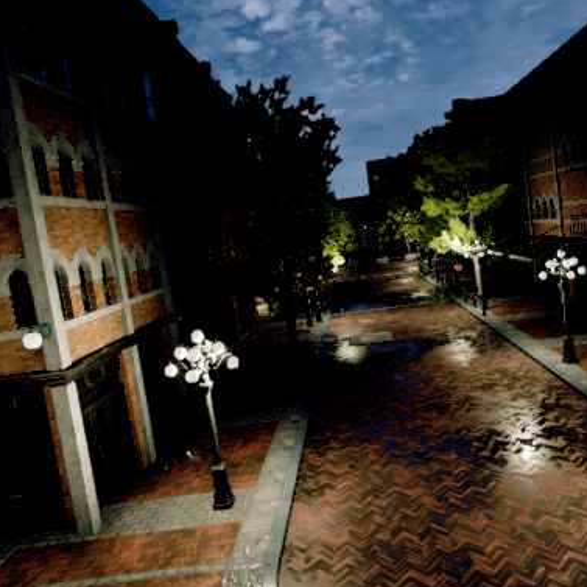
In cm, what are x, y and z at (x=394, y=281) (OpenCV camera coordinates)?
(922, -115, 4372)

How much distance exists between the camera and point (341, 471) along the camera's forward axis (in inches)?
455

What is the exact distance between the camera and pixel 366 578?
26.3 feet

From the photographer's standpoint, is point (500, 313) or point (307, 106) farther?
point (500, 313)

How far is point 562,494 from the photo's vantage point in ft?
29.8

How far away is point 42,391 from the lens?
34.8 feet

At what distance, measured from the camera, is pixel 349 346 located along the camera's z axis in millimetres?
22901

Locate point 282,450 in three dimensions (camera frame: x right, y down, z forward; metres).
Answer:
(-0.19, 3.94, 12.85)

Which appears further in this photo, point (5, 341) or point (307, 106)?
point (307, 106)

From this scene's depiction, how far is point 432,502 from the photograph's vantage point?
9668 millimetres

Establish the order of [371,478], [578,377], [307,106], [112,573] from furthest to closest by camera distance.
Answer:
[307,106], [578,377], [371,478], [112,573]

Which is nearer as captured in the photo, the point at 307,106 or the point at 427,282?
the point at 307,106

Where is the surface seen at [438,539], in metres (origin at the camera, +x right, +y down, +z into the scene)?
(2.54, 4.23, 8.57)

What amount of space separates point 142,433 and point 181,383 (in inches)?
119

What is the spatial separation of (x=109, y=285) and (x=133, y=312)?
1191 millimetres

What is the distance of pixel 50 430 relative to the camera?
423 inches

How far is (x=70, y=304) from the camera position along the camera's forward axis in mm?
10984

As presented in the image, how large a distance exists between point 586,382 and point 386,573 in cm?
920

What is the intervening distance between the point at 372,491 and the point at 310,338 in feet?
48.6

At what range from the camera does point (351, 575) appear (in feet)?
26.7

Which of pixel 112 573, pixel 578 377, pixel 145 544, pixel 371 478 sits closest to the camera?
pixel 112 573

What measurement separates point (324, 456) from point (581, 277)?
17172 mm

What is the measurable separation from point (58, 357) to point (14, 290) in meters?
1.62
